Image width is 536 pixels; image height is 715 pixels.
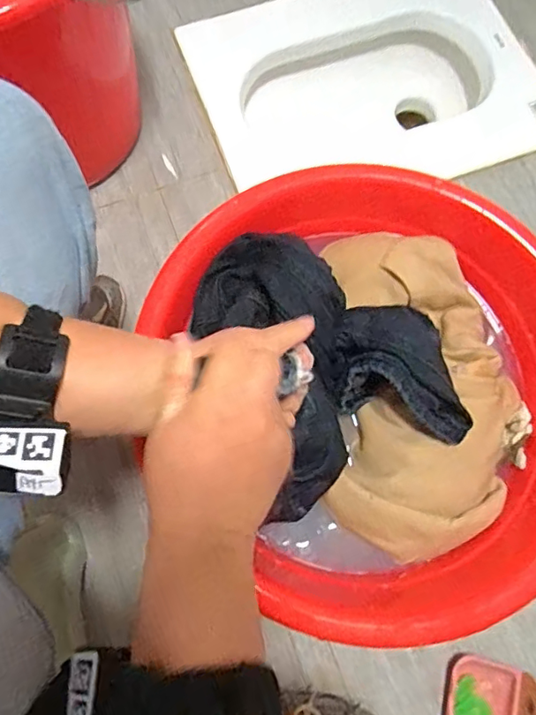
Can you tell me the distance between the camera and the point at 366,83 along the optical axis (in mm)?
929

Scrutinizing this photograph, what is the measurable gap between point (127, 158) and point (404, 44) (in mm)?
540

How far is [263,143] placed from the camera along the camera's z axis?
3.038 feet

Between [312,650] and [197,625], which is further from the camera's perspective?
[312,650]

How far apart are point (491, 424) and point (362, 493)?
14.8cm

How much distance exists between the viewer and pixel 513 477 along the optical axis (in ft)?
1.934

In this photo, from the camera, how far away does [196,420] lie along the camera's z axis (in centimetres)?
27.6

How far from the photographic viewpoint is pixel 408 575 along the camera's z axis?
0.552 m

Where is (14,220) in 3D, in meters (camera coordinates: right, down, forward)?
(-0.156, -0.084, 0.311)

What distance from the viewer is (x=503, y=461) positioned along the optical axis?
59.5cm

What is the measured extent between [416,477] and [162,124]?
0.620 m

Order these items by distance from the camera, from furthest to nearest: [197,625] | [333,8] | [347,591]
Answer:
[333,8], [347,591], [197,625]

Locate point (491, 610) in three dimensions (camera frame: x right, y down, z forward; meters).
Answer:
(0.191, 0.215, 0.482)

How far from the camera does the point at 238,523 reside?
0.935 feet

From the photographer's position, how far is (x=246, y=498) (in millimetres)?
284

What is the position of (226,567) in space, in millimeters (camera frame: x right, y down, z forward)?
(-22, 105, 276)

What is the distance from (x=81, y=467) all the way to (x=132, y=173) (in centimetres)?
42.3

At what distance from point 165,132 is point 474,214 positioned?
470mm

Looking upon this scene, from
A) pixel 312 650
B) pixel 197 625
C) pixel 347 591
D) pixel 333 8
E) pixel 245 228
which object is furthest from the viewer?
pixel 333 8

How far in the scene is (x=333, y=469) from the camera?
559 mm

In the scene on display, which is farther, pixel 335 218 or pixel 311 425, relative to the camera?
pixel 335 218

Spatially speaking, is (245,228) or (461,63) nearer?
(245,228)

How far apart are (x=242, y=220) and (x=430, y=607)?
1.368 ft
